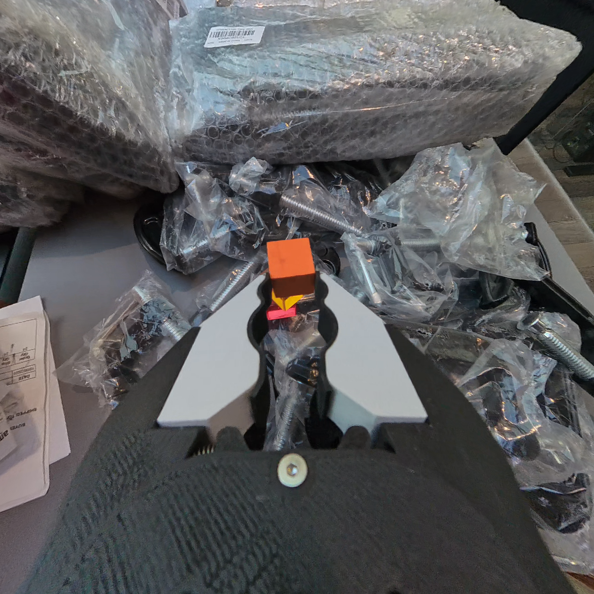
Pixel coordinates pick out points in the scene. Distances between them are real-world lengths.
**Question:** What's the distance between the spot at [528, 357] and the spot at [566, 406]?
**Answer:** 5.8 centimeters

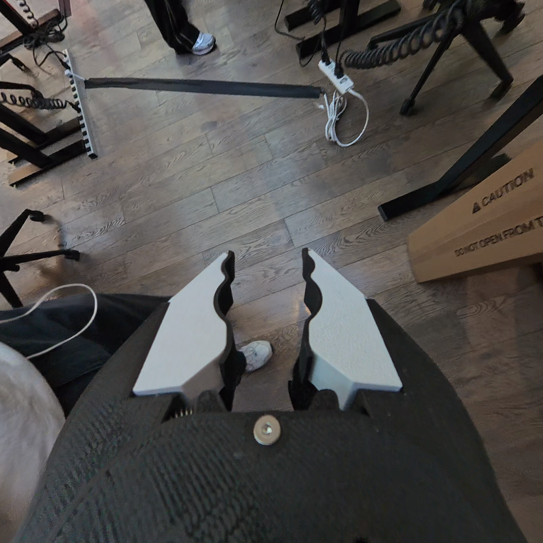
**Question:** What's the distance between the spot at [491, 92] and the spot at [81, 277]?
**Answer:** 227.8 centimeters

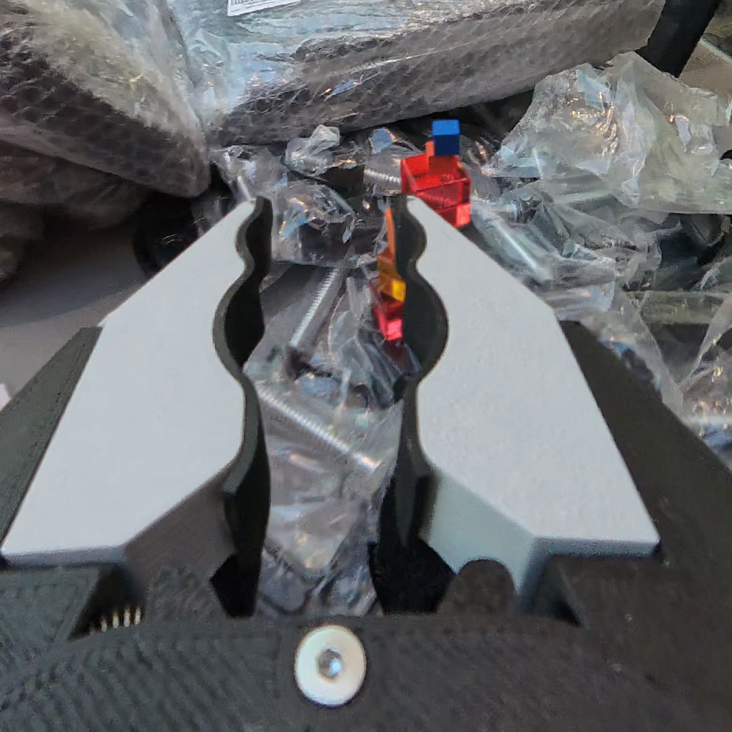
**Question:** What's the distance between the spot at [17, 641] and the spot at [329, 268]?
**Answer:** 30.3 centimeters

